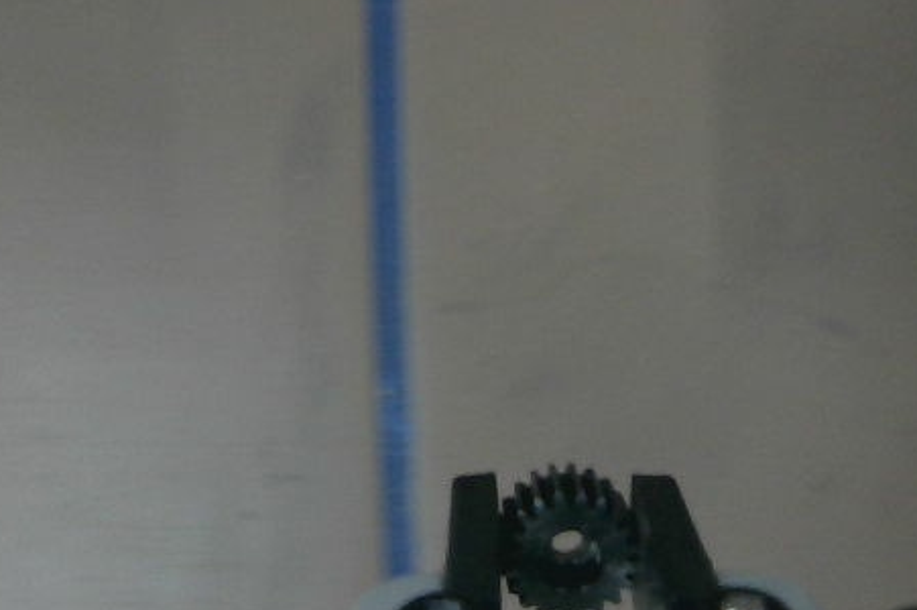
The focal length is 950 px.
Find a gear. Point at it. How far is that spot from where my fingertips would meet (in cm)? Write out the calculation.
Where the fingertips would meet: pixel (563, 535), depth ≈ 16.0 cm
Gear: pixel (568, 529), depth ≈ 13.9 cm
Forward = object depth - fingertip depth = 13.9 - 16.0 = -2.1 cm
Right of the fingertips ≈ -0.1 cm
Down from the fingertips ≈ -0.8 cm
Straight-line distance = √(forward² + right² + down²) = √((-2.1)² + (-0.1)² + (-0.8)²) = 2.2 cm
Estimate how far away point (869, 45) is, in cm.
26.9
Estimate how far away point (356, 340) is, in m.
0.273
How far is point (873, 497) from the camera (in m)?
0.275
